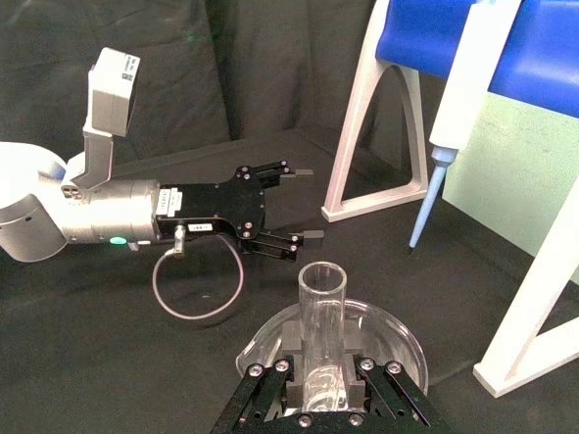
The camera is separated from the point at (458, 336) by 37 cm.
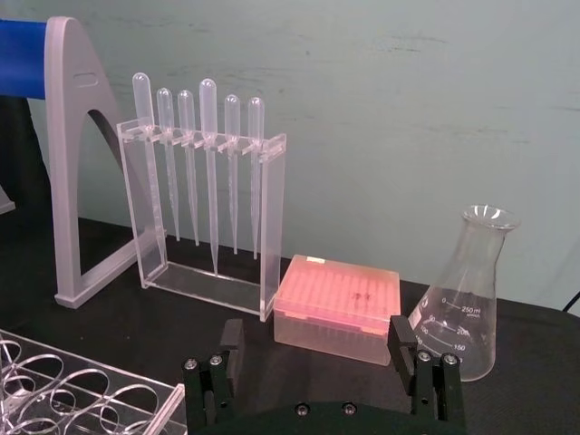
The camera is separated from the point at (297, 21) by 63 cm.
